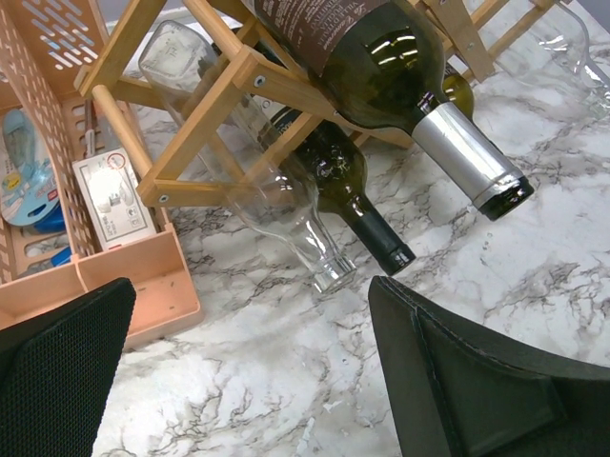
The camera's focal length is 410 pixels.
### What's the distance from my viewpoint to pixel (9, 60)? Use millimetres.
319 millimetres

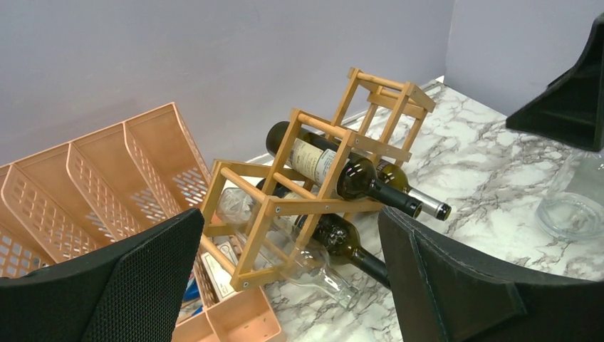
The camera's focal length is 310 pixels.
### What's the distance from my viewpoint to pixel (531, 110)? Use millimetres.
281 millimetres

